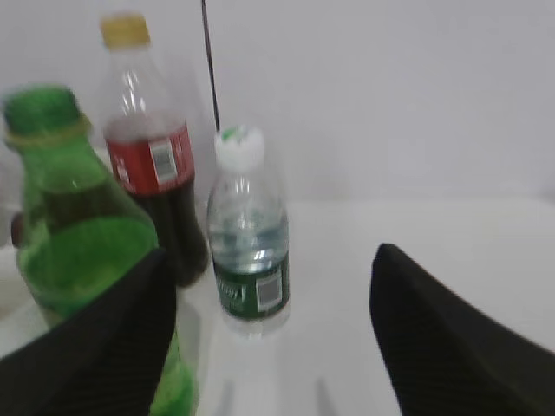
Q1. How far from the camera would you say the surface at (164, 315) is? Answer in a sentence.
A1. The distance between the lens and the surface at (164, 315) is 11.1 cm.

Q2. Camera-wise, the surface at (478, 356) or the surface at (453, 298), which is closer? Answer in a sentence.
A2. For the surface at (478, 356) versus the surface at (453, 298), closer to the camera is the surface at (478, 356).

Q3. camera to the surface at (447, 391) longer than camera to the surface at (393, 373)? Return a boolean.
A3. false

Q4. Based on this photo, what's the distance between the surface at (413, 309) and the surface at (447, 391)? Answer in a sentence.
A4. The 3D distance between the surface at (413, 309) and the surface at (447, 391) comes to 1.9 cm.

